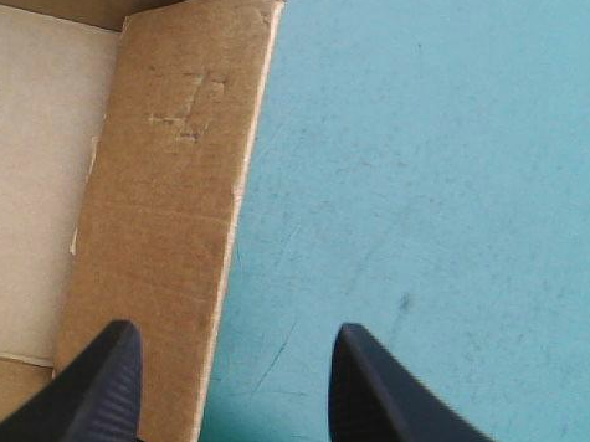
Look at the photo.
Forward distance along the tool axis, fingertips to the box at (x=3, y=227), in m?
Around 0.176 metres to go.
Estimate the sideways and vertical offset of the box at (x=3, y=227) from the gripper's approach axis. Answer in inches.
It's 4.5 inches to the left and 1.8 inches down in the gripper's frame.
